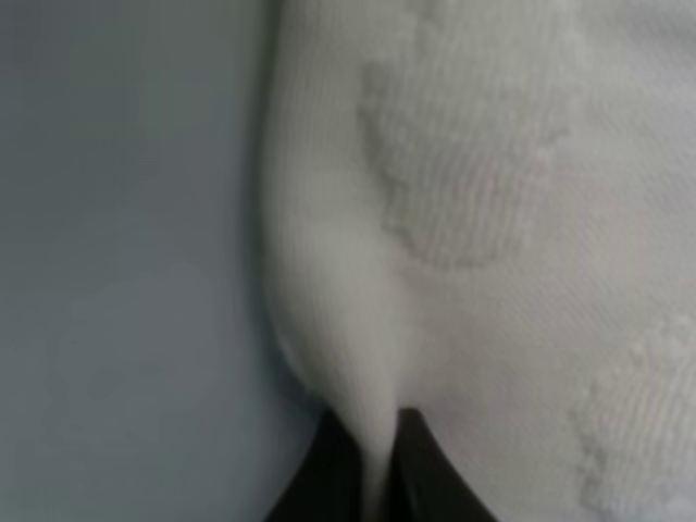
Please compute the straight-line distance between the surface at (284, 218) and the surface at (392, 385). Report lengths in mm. Best guess: 33 mm.
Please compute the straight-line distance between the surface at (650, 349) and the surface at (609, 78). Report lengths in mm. Best guess: 45 mm.
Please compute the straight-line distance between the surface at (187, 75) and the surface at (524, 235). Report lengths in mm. Best guess: 59 mm.
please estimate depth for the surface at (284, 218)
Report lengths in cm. 10.6 cm or so.
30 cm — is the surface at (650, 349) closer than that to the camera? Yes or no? yes
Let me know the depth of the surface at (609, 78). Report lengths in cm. Close to 10.2 cm.
